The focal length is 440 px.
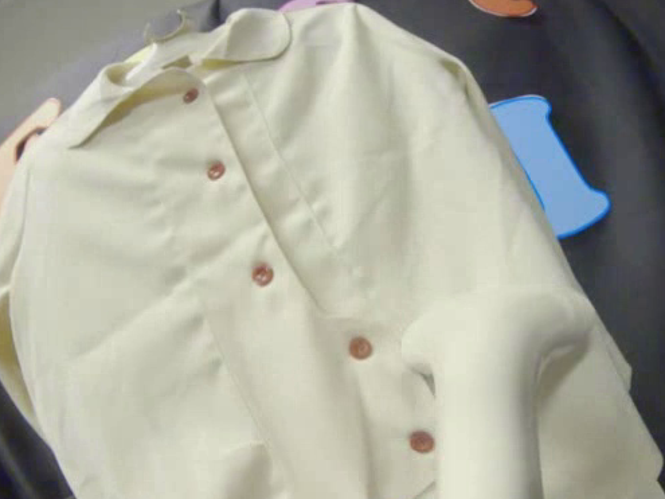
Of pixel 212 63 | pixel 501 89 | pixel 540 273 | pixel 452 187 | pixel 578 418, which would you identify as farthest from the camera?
pixel 501 89

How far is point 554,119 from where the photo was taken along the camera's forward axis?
0.728m

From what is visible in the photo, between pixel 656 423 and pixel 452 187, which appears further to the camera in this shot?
pixel 656 423

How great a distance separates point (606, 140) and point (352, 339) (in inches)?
27.50

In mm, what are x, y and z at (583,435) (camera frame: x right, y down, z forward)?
(151, 131, 216)

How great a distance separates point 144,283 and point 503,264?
0.250m

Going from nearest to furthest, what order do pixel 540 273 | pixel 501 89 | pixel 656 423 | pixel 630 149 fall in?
1. pixel 540 273
2. pixel 656 423
3. pixel 630 149
4. pixel 501 89

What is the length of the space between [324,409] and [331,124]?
23.4 centimetres

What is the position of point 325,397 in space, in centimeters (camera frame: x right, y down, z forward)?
(-0.8, 10.1, 25.6)

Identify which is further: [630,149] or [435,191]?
[630,149]

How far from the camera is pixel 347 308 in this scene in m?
0.282

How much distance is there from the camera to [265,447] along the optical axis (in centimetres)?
24.8

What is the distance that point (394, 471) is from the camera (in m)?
0.236

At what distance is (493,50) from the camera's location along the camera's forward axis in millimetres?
782

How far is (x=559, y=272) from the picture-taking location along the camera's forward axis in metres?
0.265

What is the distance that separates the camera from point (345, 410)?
0.252 metres

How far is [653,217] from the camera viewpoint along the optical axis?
2.006 ft

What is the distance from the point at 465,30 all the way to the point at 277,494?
94.7 cm

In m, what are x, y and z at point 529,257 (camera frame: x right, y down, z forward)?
(0.129, 0.004, 0.271)

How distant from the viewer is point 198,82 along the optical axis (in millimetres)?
355

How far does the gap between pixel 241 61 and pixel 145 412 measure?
32.6cm

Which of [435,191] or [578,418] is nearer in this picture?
[578,418]

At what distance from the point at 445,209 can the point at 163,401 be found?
240 mm
